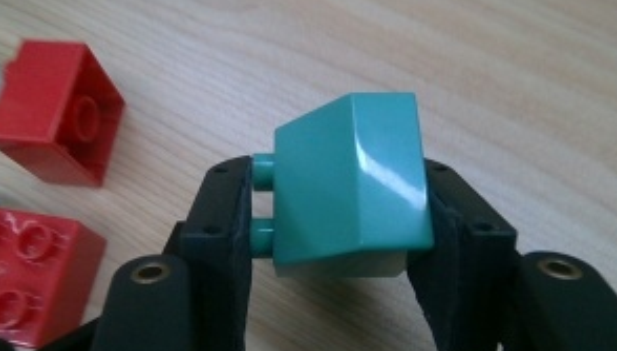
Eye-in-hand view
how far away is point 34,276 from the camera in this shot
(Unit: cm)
10.9
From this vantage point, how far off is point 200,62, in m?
0.156
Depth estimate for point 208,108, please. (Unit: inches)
5.9
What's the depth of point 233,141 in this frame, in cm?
14.4
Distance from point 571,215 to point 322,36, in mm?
97
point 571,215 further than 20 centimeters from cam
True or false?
false
